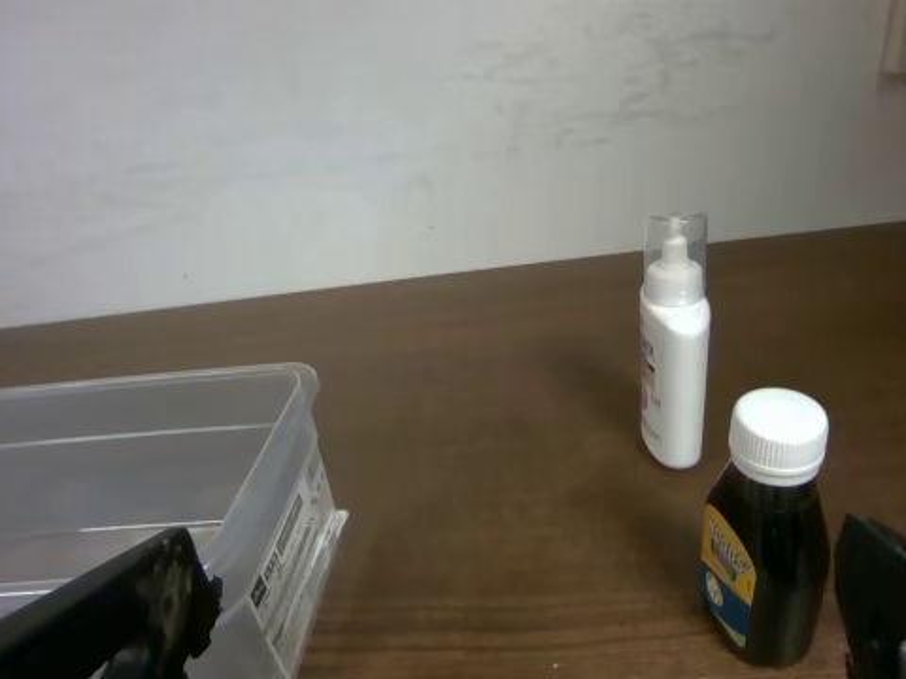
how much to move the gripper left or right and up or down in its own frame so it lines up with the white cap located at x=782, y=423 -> 9.5 centimeters to the right, 3.9 centimeters down.
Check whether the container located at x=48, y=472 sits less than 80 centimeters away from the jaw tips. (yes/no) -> Yes.
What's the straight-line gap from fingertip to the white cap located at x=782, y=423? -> ~14.4 centimeters.
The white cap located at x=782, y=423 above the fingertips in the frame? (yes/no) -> Yes.
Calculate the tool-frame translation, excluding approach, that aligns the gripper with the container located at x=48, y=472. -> 25.2 centimeters to the left, 14.0 centimeters down.
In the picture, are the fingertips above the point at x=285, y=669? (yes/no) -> Yes.
